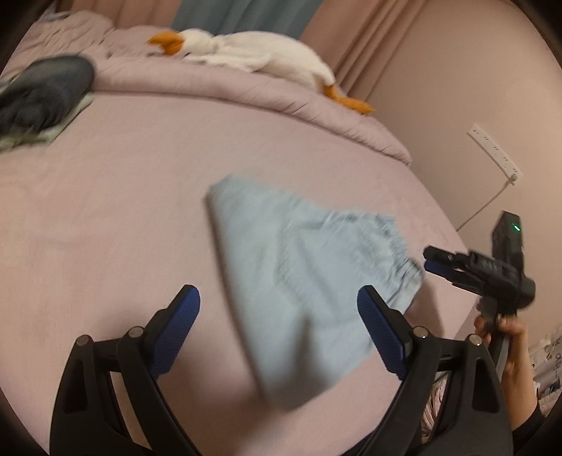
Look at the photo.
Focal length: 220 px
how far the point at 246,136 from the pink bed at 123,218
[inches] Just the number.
10.2
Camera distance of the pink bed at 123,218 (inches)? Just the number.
6.1
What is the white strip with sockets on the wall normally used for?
It is used to plug in electrical devices.
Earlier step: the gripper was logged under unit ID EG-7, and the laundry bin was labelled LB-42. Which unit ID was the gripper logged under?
The gripper was logged under unit ID EG-7.
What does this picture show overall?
Two black gripper fingers reach toward a crumpled light blue-grey cloth on a pink bed, while a hand at the right holds another black device and a white and orange plush toy lies at the far end.
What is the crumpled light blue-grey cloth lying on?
It is lying on the pink bed sheet.
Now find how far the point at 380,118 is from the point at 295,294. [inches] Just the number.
59.8
